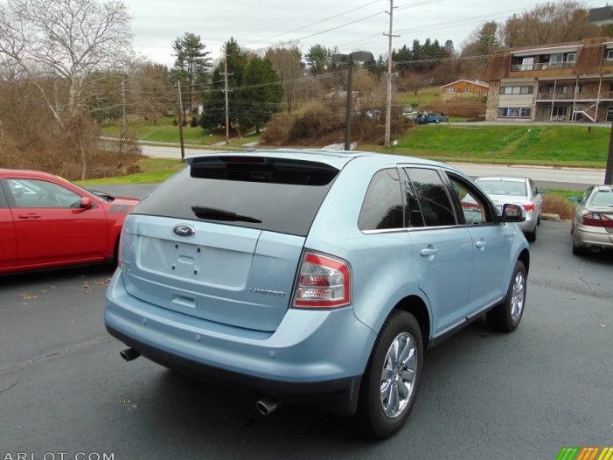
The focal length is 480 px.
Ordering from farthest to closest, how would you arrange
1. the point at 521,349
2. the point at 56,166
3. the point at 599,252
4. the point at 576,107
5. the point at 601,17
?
1. the point at 576,107
2. the point at 56,166
3. the point at 601,17
4. the point at 599,252
5. the point at 521,349

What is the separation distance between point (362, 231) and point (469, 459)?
1507 mm

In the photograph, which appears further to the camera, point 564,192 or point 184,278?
point 564,192

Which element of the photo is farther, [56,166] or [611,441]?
[56,166]

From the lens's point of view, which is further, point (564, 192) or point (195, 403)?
point (564, 192)

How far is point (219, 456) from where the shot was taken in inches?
111

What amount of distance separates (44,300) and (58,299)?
15cm

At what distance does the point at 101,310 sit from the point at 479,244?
4.03 meters

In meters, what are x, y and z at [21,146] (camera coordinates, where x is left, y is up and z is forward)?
(19.20, 5.62, 31.92)

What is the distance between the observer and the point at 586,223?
909 cm

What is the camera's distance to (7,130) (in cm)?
3207

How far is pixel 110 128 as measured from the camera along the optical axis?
44075mm

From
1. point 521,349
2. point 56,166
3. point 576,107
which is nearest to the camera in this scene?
point 521,349

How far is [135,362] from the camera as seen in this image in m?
4.05

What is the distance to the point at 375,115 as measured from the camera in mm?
56785

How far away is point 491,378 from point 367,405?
1.74 meters

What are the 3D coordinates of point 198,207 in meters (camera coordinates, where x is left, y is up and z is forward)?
(0.68, 0.14, 3.02)

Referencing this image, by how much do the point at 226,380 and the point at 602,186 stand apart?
10532 millimetres

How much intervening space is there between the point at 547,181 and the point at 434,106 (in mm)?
49115

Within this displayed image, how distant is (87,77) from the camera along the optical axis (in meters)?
37.8

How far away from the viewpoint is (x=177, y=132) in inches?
3078

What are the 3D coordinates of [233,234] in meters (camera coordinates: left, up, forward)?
(0.42, -0.03, 2.76)

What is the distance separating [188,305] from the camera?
9.49 feet
